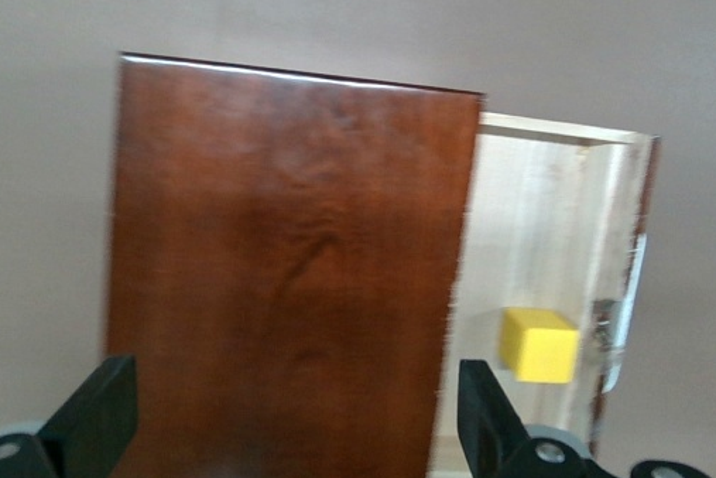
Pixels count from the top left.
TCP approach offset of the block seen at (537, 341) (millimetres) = 297
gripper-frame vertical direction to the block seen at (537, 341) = down
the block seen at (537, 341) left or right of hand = right
